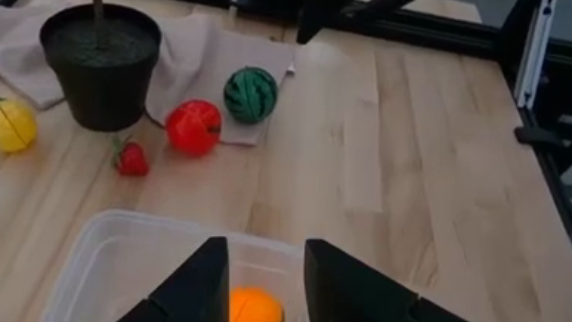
measured depth of the spot at pixel 101,250: 34 cm
viewer distance to the spot at pixel 571,22: 297 cm
camera range to the spot at pixel 290,34: 73 cm
depth at the spot at pixel 37,21: 61 cm
distance from camera to the spot at pixel 319,307: 9 cm
real distance the spot at pixel 290,34 to the spot at pixel 101,250: 48 cm
the spot at pixel 19,245 camera distance: 39 cm
the spot at pixel 538,33 range from camera: 72 cm
